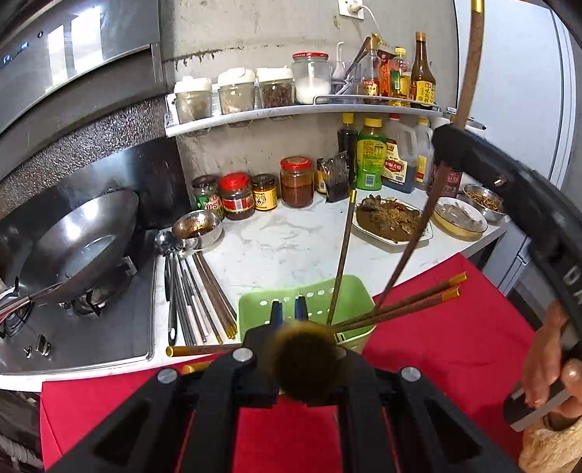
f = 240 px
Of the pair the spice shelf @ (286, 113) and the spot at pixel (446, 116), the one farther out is the spot at pixel (446, 116).
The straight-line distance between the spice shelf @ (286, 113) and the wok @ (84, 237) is 581 mm.
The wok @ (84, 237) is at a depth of 446 mm.
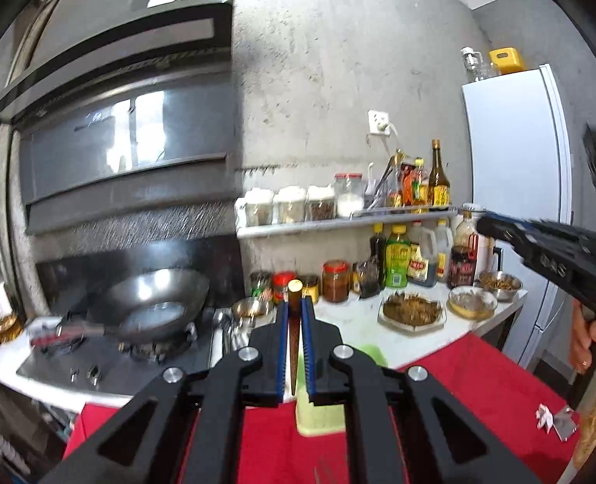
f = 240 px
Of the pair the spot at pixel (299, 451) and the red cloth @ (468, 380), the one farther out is the red cloth @ (468, 380).
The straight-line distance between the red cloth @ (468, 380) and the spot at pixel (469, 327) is 227 mm.
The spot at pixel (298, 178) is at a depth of 748 mm.
